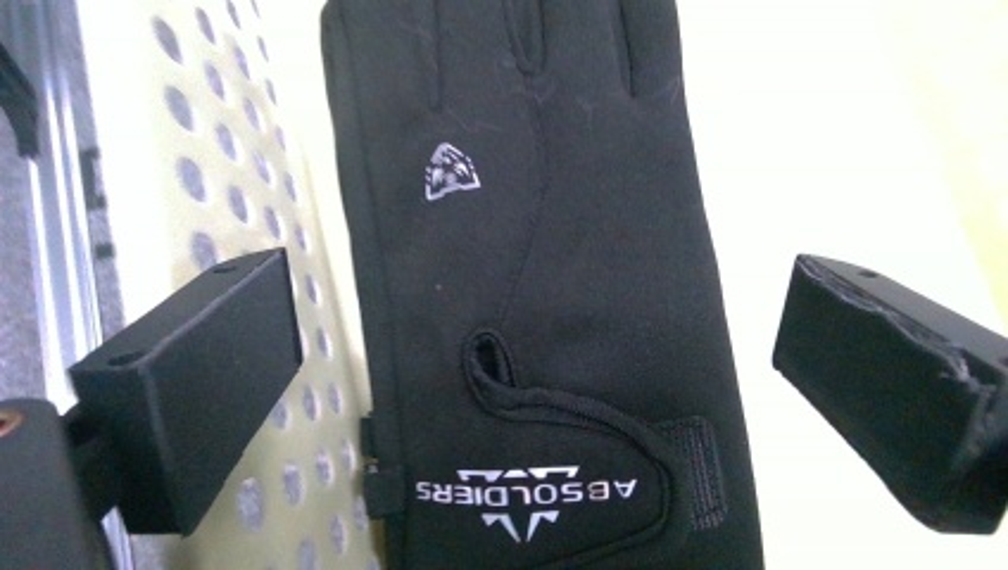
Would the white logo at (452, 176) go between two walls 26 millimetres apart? yep
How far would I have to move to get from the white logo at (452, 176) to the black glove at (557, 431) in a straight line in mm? 66
